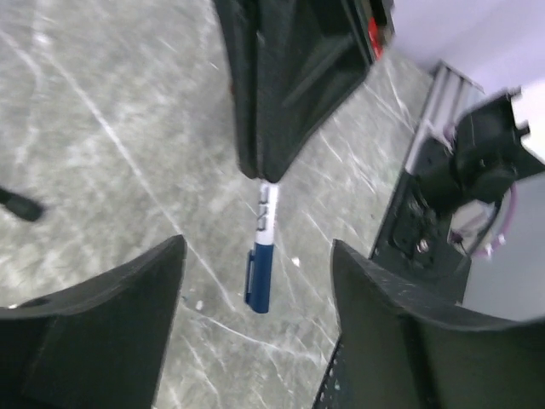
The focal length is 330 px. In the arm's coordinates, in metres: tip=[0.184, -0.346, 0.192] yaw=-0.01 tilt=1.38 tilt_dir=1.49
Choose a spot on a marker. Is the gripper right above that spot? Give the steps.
Marker: at (260, 257)
Going straight down, the gripper lands at: (203, 312)
Offset right in the picture: about 0.009 m
Offset up in the picture: about 0.005 m
Picture right, in the arm's axes = (cos(yaw), sin(yaw)) = (cos(-0.01), sin(-0.01)) = (1.000, -0.010)
Picture up, in the arm's axes = (-sin(yaw), cos(yaw)) = (0.010, 1.000)
Move = offset right * picture right + offset up * picture up = 0.009 * (1.000, -0.010) + 0.005 * (0.010, 1.000) = (0.009, 0.005) m
Goal = tip + move = (0.184, -0.346) + (0.009, 0.005) = (0.193, -0.341) m
Distance to move = sqrt(0.009^2 + 0.005^2) = 0.010 m
Lined up (within 0.02 m)? 0.010 < 0.02, so yes
